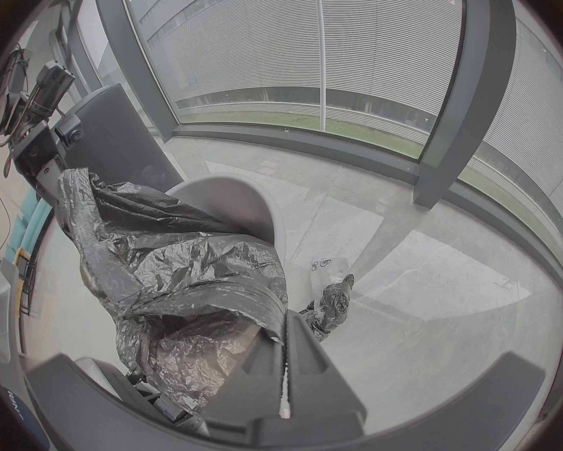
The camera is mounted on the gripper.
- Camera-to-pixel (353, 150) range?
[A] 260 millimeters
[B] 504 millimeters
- B
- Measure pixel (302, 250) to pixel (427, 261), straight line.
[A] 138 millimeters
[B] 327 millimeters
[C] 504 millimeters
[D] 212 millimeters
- B
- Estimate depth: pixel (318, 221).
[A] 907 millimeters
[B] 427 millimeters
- B
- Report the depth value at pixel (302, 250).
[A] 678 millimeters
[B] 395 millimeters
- B
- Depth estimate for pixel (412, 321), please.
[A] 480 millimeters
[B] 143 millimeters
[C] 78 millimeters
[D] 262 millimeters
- D
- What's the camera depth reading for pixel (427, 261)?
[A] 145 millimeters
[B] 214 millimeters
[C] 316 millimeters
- C
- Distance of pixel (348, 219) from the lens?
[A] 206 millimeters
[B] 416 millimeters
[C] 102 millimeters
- B
